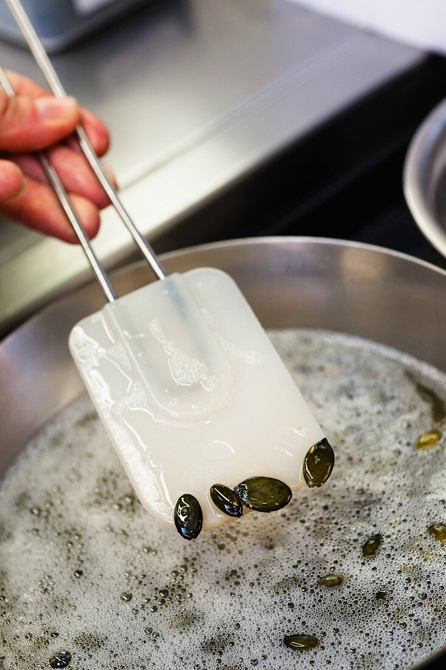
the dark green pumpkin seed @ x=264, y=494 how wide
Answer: 0.8 centimetres
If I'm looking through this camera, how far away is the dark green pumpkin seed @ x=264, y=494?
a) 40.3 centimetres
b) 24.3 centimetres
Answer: b) 24.3 centimetres
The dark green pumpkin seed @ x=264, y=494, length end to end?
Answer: 1.3 centimetres
